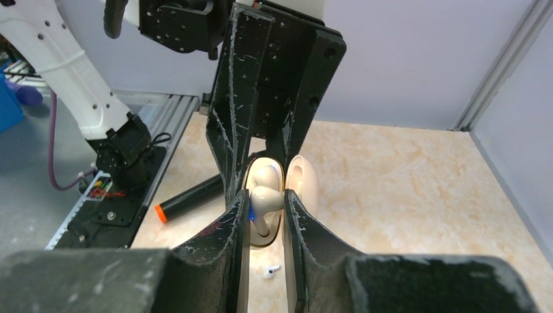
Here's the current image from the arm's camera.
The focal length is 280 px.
<question>Okay, how far behind the point at x=177, y=281 does the point at x=417, y=42 sit? Roughly is fine.</question>
<answer>By about 60 cm.</answer>
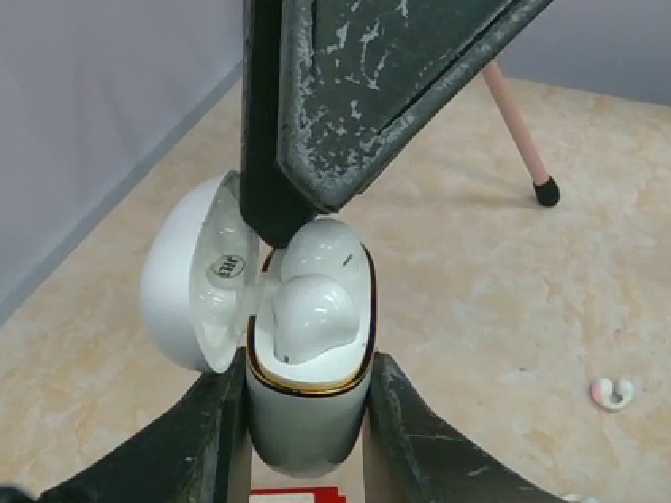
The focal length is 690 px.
<question>Okay, how far behind the point at x=397, y=134 does the point at x=478, y=195 sit? Roughly is fine.</question>
<answer>By about 53 cm.</answer>
